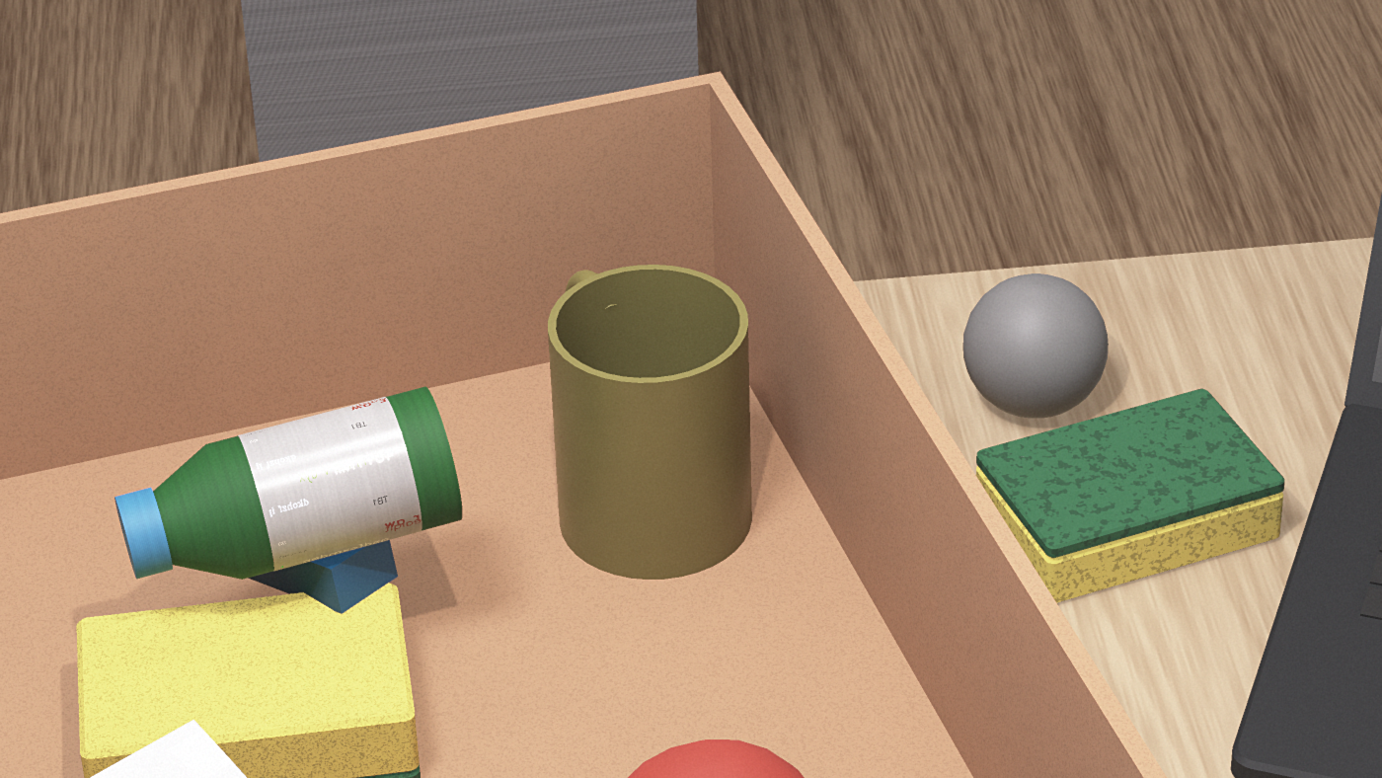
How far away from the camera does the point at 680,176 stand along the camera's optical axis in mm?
1457

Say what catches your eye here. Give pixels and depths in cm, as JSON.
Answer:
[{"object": "sponge", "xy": [254, 685], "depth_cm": 128.8}, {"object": "ball", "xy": [1036, 346], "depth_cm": 141.9}]

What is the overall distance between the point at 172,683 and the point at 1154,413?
1.276ft

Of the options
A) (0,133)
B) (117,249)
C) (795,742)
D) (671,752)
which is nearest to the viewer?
(671,752)

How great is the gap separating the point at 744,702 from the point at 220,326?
265 millimetres

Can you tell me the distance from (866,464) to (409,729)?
19.4 cm

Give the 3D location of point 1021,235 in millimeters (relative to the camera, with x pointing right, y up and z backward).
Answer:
(240, 112, -2686)

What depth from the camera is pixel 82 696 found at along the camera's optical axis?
1.286 meters

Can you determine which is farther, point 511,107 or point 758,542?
point 511,107

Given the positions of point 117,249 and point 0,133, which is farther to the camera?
point 0,133

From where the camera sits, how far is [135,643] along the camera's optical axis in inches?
51.46

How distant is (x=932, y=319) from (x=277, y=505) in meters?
0.341

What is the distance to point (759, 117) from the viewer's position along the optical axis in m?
2.820

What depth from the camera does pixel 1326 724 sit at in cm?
129.3

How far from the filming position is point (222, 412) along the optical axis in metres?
1.453

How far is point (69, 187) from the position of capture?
108.98 inches

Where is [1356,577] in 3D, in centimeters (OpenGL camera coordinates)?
(24.4, -6.9, -135.6)

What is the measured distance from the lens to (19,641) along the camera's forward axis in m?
1.361
